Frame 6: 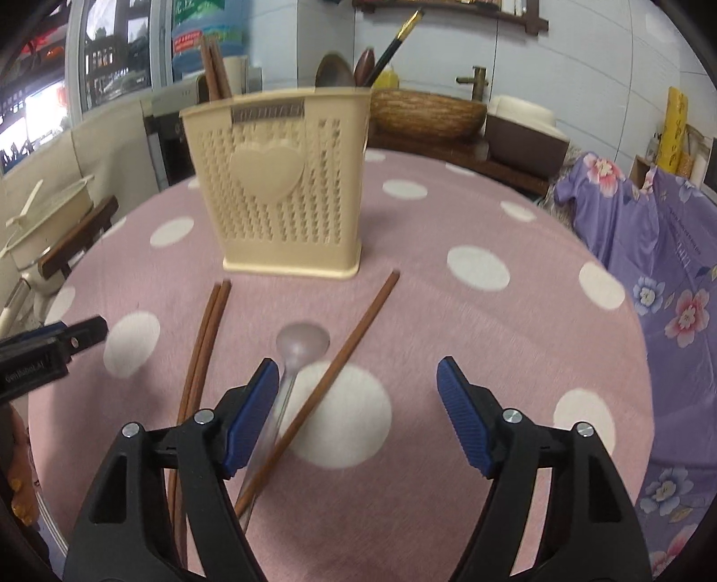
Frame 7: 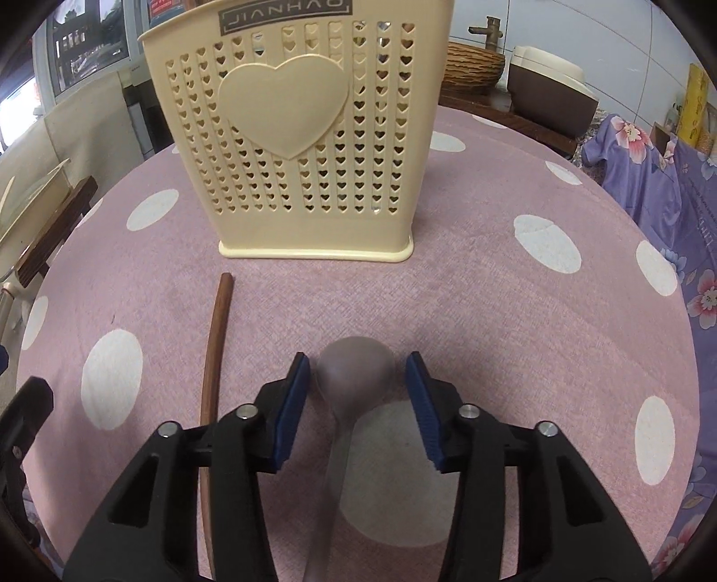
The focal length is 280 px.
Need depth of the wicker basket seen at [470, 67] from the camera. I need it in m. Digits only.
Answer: 0.464
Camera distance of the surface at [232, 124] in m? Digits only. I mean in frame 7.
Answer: 0.101
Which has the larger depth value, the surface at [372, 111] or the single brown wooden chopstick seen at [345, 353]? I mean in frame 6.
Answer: surface at [372, 111]
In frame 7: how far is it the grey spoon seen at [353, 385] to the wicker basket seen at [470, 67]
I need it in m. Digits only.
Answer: 0.736
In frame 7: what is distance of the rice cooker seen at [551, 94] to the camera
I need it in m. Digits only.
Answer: 0.359
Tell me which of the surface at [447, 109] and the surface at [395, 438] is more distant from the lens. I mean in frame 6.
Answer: surface at [447, 109]
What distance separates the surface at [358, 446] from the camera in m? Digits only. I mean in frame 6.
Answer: 0.139
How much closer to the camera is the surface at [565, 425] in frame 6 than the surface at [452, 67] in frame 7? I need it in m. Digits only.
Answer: 0.335
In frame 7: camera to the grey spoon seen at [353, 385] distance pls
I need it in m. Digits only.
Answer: 0.115
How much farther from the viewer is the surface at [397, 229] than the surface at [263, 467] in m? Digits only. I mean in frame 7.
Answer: 0.092
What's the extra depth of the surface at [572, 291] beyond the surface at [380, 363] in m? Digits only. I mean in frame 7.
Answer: 0.034
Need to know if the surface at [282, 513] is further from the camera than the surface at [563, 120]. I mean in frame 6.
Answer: No
